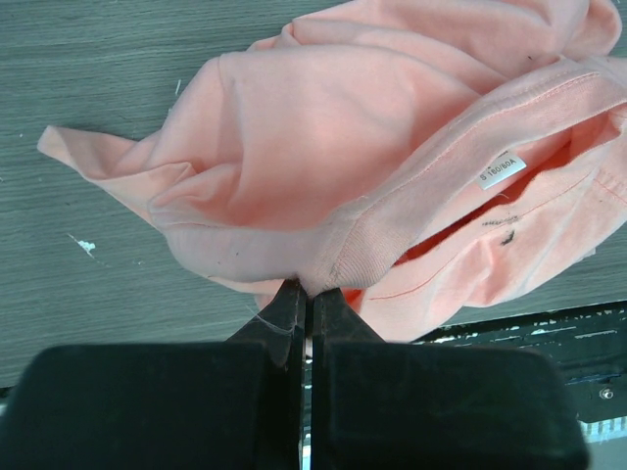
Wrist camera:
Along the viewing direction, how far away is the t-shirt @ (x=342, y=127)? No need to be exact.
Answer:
The camera is 21 cm from the t-shirt @ (x=342, y=127).
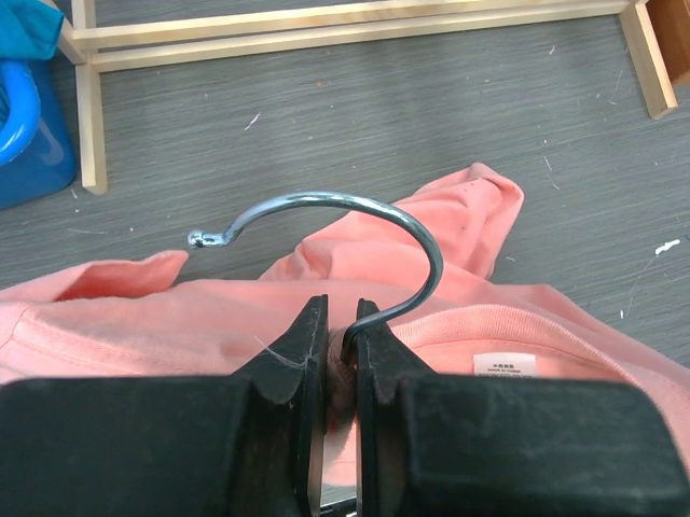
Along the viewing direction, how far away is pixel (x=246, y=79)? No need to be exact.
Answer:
The camera is 44 cm from pixel (x=246, y=79).
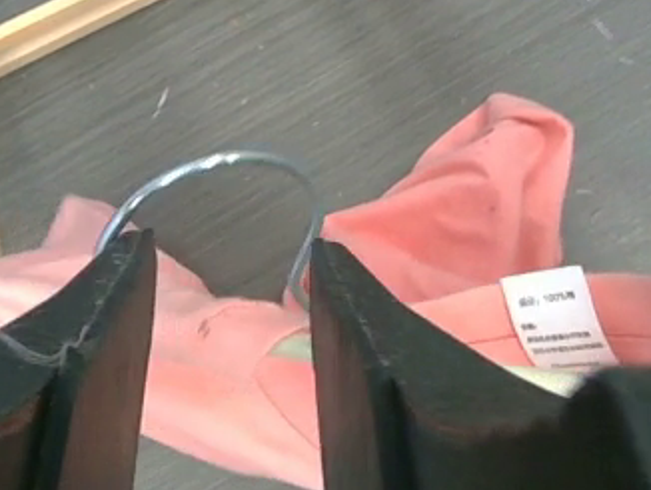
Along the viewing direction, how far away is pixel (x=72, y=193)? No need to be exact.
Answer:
The camera is 55 cm from pixel (x=72, y=193).
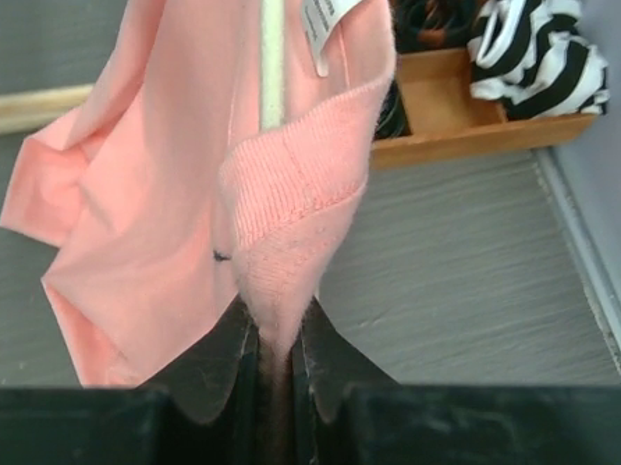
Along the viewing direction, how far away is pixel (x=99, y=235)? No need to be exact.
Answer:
The camera is 43 cm from pixel (x=99, y=235).
